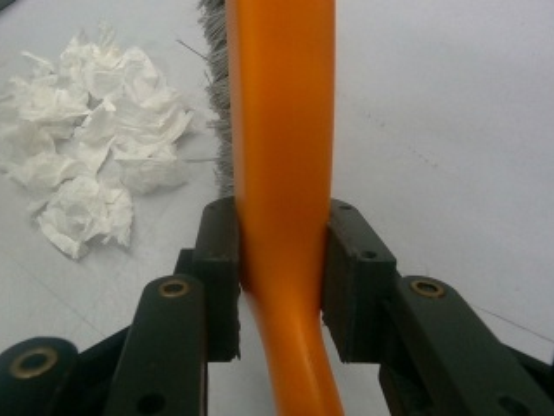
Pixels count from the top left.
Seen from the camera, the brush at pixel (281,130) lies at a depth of eight centimetres.
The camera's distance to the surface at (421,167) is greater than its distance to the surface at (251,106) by ten centimetres.
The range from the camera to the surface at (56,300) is nineteen centimetres.
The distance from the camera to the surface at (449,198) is seventeen centimetres.
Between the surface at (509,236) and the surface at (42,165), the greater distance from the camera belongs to the surface at (42,165).
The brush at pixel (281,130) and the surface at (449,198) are twelve centimetres apart.
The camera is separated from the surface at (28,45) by thirty-two centimetres.
